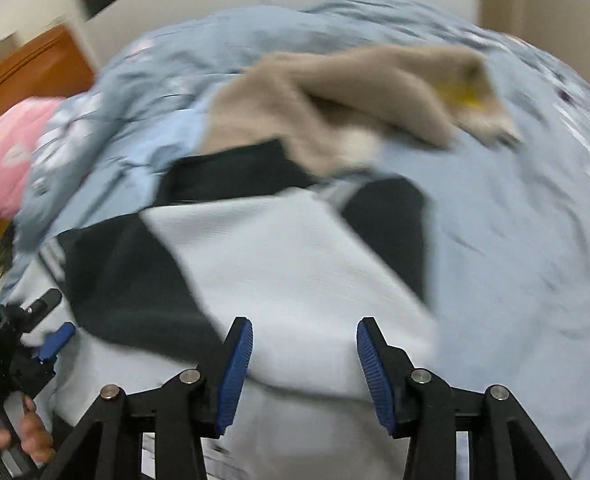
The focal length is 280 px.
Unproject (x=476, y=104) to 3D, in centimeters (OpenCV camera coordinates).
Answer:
(24.8, -19.0, 28.5)

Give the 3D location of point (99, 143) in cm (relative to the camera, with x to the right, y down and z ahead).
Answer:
(-36.6, -18.4, 39.6)

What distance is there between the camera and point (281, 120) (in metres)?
0.300

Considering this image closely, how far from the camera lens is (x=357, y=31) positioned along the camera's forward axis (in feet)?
1.339

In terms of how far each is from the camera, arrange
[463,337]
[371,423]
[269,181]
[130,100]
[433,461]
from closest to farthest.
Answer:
[433,461] < [371,423] < [463,337] < [269,181] < [130,100]

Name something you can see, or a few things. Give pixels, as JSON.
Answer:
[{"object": "wooden headboard", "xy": [12, 75]}]

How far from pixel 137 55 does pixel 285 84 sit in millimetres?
522

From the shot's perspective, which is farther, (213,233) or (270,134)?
(270,134)

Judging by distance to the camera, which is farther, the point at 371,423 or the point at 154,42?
the point at 154,42

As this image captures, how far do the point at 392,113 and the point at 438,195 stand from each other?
0.368ft

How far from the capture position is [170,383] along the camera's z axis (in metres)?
0.069

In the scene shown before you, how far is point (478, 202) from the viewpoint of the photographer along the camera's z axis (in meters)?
0.217

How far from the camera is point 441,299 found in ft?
0.574

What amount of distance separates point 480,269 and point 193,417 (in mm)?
210

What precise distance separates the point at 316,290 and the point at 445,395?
0.094 m

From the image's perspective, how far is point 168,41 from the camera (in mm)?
484

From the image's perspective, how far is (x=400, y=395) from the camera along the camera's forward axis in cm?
6.7

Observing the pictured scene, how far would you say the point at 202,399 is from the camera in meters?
0.068
